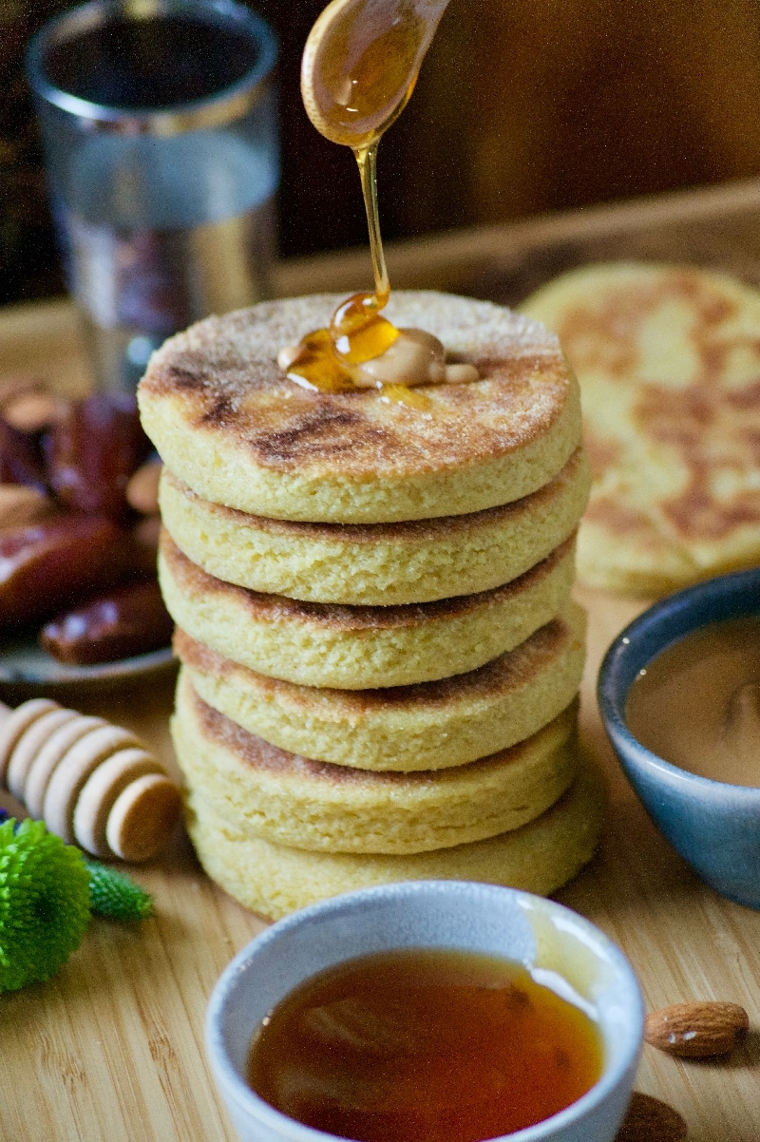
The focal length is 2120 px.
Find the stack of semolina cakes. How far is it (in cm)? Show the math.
Position in the image: (375, 608)
Endpoints: (334, 297), (403, 877)
Size in pixels = √((403 - 334)² + (877 - 297)²) = 584 px
True size ≈ 12.6 cm
Distance from the camera = focal length × true size / size in pixels = 2120 × 12.6 / 584 = 45.7 cm
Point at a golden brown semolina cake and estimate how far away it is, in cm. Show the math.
Position in the image: (361, 428)
Endpoints: (142, 414), (579, 422)
Size in pixels = √((579 - 142)² + (422 - 414)²) = 437 px
True size ≈ 9.3 cm
Distance from the camera = focal length × true size / size in pixels = 2120 × 9.3 / 437 = 45.1 cm
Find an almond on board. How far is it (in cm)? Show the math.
Position in the image: (696, 1028)
Endpoints: (644, 1033), (749, 1023)
Size in pixels = √((749 - 644)² + (1033 - 1023)²) = 105 px
True size ≈ 2.2 cm
Distance from the camera = focal length × true size / size in pixels = 2120 × 2.2 / 105 = 44.4 cm
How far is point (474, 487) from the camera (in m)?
0.437
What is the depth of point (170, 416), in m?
0.455
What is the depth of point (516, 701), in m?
0.467
